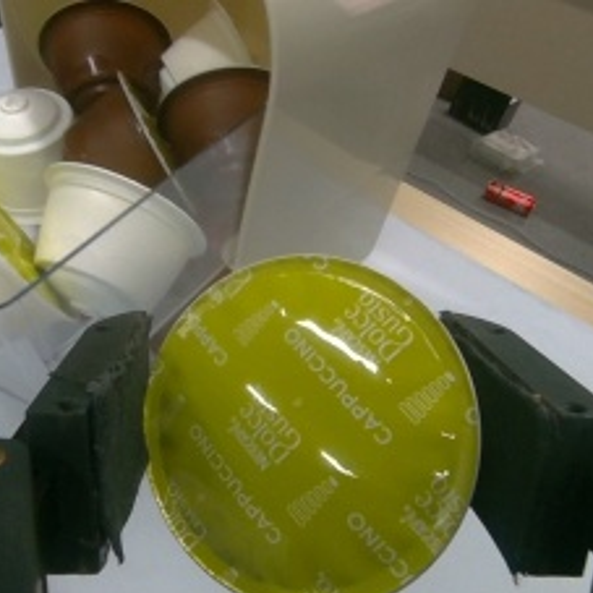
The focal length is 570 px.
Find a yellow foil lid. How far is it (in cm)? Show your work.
Location: (312, 414)
Opposite edges: (147, 434), (476, 434)
Span in the image = 476 - 147 = 329 px
True span ~ 4.8 cm
Distance from the camera = focal length * true span / span in the image = 570 * 4.8 / 329 = 8.3 cm
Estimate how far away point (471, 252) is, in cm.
42.0
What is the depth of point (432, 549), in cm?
7.7
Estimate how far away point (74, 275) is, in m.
0.139
